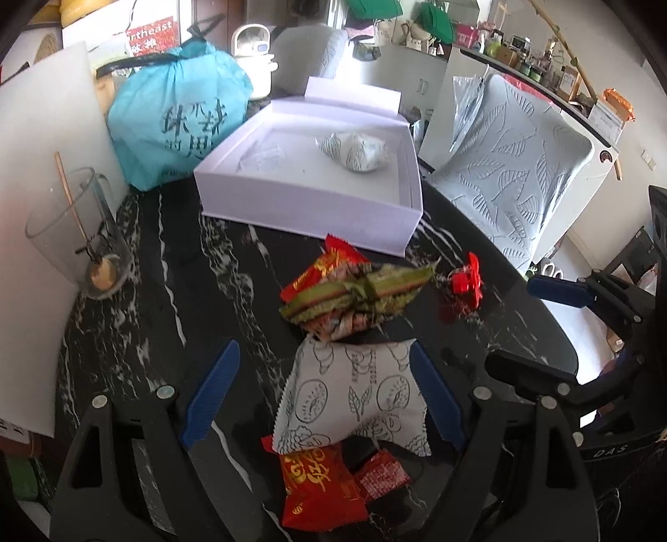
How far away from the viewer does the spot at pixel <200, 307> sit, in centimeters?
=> about 20.1 centimeters
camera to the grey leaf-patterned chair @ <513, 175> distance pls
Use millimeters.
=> about 637 millimeters
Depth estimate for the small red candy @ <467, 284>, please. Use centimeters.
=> about 21.9 centimeters
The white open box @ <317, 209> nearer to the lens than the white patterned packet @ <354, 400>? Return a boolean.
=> false
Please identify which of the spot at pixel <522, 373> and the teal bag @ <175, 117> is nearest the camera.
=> the spot at pixel <522, 373>
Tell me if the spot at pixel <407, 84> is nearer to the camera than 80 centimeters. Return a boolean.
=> false
